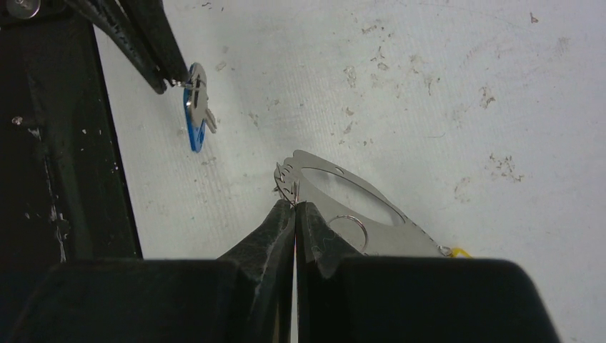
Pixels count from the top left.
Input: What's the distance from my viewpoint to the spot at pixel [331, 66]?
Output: 295 millimeters
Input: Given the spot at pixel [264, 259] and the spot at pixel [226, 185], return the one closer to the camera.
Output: the spot at pixel [264, 259]
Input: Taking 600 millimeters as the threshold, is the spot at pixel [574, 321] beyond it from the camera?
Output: no
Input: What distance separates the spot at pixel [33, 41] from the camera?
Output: 285 millimeters
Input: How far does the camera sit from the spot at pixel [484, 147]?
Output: 295 millimeters
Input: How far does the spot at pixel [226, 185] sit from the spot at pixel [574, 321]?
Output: 350 millimeters
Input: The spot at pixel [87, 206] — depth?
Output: 279 millimeters
